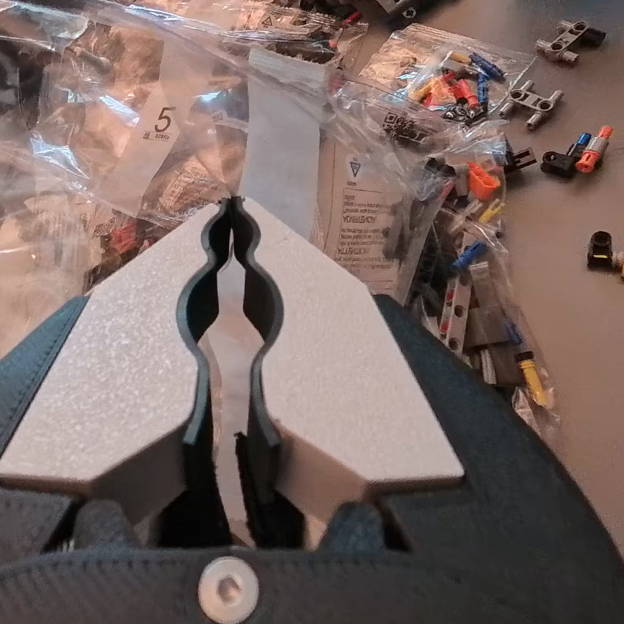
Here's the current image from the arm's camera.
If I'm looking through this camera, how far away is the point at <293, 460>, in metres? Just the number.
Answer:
0.072
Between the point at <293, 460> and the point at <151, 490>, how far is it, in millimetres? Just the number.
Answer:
21
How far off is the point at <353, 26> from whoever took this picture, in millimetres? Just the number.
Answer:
331
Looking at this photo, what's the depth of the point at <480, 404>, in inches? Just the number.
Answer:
3.2
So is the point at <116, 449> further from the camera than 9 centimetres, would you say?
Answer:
nope
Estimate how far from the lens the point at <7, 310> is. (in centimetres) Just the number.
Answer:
32.7
